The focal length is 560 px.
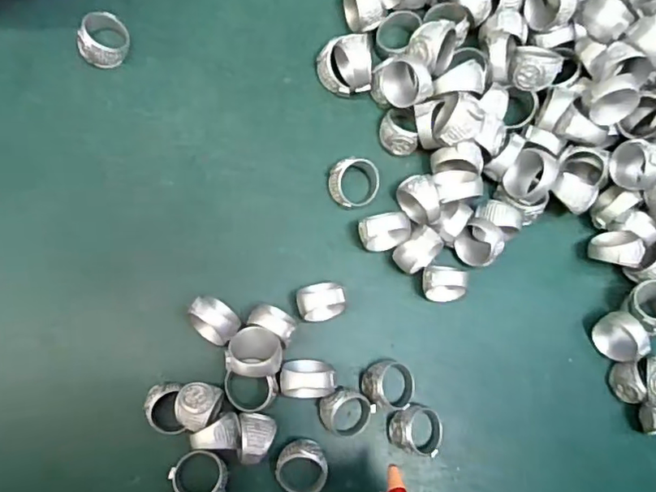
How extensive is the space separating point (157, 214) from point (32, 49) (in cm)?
11.1

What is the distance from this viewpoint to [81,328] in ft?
0.898

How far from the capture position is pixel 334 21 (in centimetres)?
32.5

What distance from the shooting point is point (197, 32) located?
31.3 centimetres

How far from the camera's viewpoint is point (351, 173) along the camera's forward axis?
1.006ft

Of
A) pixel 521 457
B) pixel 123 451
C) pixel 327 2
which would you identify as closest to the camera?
pixel 123 451

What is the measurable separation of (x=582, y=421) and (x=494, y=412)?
0.051 metres

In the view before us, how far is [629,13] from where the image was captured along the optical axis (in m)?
0.304

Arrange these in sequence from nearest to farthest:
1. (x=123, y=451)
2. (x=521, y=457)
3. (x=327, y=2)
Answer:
(x=123, y=451)
(x=521, y=457)
(x=327, y=2)

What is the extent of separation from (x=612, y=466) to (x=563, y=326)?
0.080 metres

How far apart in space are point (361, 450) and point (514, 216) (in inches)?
5.69

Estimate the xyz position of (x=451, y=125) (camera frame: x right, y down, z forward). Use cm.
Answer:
(6.1, -5.9, 28.6)

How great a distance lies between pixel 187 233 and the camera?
28.9 cm

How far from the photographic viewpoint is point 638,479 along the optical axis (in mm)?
302

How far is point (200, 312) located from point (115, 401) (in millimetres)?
64

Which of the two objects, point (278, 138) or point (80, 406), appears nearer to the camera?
point (80, 406)

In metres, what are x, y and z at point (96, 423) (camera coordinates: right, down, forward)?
(-0.115, 0.088, 0.264)

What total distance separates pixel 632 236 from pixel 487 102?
10.4 centimetres

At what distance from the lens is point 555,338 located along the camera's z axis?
310 mm

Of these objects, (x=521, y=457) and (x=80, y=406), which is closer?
(x=80, y=406)

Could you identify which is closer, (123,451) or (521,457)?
(123,451)

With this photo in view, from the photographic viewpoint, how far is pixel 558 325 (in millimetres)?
311

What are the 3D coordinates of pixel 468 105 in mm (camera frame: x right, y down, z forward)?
(68, -68, 284)
